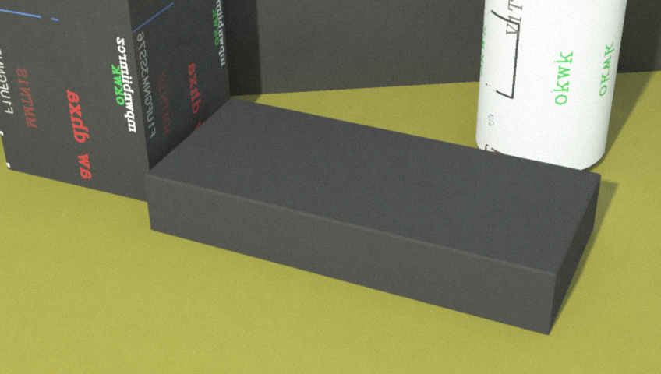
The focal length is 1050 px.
which is deeper the box at (380, 209) or the surface at (496, 121)
The surface at (496, 121).
which is deeper the surface at (227, 0) or the surface at (425, 319)
The surface at (227, 0).
which is deeper the surface at (338, 174) or the surface at (448, 49)
The surface at (448, 49).
How far does the surface at (627, 291) lie from the point of view of this shot? I need it in cm.
36.2 centimetres.
What depth would a depth sensor at the camera report for the surface at (64, 70)? I need it in cm.
39.4 centimetres.
The surface at (64, 70) is how far from the box at (380, 209)? I need it in cm.
13.2 centimetres.
